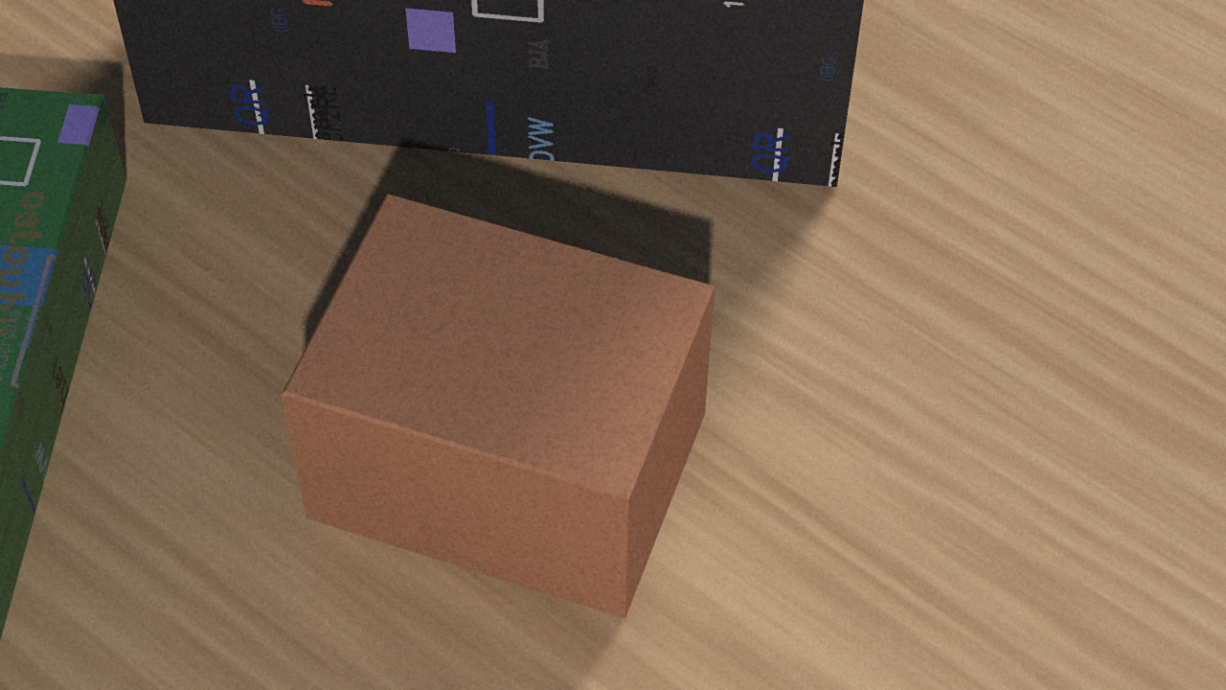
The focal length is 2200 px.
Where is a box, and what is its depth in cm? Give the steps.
Position in the image: (501, 402)
Edge pixels: (310, 339), (686, 457)
Apparent span = √((686 − 310)² + (457 − 339)²) = 394 px
Real span ≈ 10.2 cm
Depth = focal length × real span / apparent span = 2200 × 10.2 / 394 = 57.0 cm
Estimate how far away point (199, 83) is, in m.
0.626
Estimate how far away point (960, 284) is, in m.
0.613
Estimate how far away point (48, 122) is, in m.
0.594
